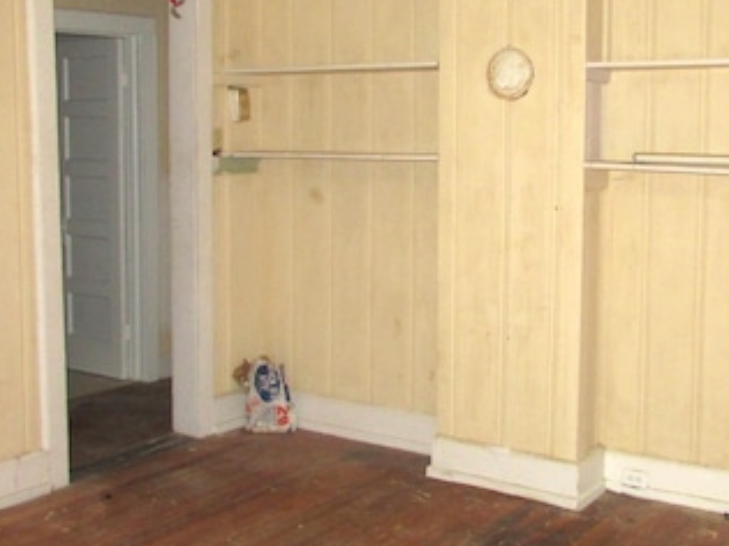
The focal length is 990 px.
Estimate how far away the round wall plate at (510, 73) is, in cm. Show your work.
Edge pixels: (510, 45), (510, 101)
Real size ≈ 22.3 cm
Size in pixels = 101 - 45 = 56 px
Distance from the camera = focal length * real size / size in pixels = 990 * 22.3 / 56 = 394.2 cm
